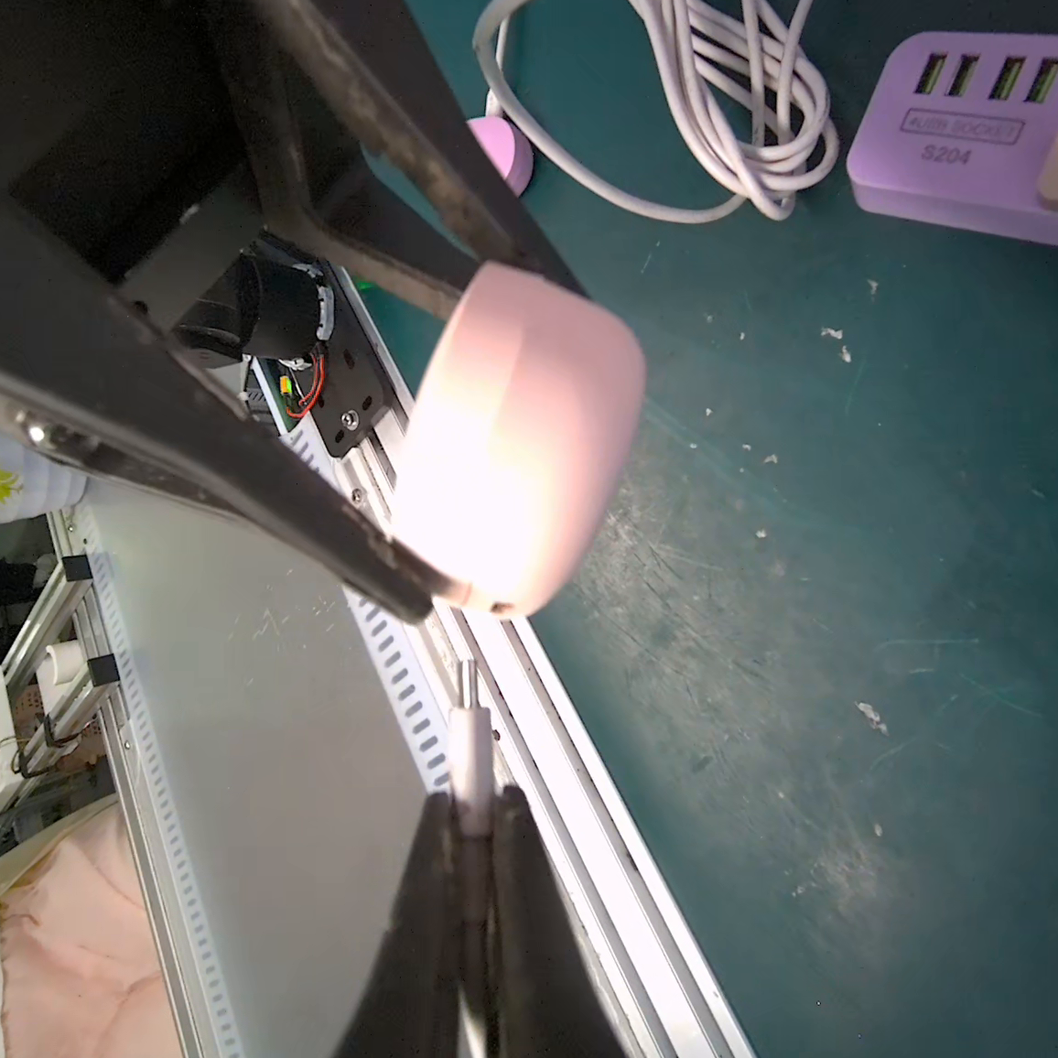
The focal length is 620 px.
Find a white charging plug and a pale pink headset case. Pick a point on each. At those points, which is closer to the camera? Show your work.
White charging plug: pixel (468, 728), depth ≈ 9.4 cm
Pale pink headset case: pixel (520, 444), depth ≈ 7.0 cm
Comparison: 7.0 < 9.4
Closer to the camera: pale pink headset case
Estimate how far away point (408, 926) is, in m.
0.074
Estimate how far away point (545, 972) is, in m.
0.066
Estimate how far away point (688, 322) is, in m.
0.298
